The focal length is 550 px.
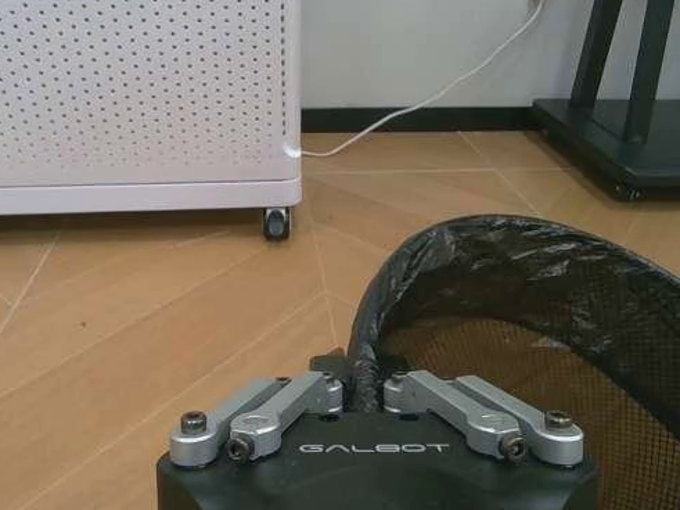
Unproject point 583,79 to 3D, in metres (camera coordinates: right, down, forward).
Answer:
(0.528, -0.380, 1.177)

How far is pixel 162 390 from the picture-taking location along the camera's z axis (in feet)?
1.889

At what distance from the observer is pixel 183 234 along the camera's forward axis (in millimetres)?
850

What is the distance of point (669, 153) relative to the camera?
3.299ft

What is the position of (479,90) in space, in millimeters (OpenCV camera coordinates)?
(330, -388, 1282)

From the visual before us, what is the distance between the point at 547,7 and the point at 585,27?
4.22 inches

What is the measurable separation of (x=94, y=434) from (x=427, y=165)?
2.696ft

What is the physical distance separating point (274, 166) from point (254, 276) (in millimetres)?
161

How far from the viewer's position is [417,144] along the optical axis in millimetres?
1232

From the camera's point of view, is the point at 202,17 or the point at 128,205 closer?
the point at 202,17

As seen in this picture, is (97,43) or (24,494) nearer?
(24,494)

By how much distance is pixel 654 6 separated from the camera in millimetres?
951

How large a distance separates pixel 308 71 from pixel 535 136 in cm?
56.5

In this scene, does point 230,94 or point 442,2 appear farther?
point 442,2

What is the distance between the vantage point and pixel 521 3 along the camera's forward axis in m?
1.188

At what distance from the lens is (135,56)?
0.681 m

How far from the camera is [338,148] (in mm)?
1189

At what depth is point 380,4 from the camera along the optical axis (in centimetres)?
115.1

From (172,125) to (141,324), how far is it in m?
0.272

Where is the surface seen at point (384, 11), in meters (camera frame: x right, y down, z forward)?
(0.095, -0.523, 1.159)

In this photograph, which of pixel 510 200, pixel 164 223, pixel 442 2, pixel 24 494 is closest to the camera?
pixel 24 494

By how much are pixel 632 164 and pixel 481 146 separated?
35.4 cm

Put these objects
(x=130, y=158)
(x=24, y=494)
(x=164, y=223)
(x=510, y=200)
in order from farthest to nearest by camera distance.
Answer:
1. (x=510, y=200)
2. (x=164, y=223)
3. (x=130, y=158)
4. (x=24, y=494)
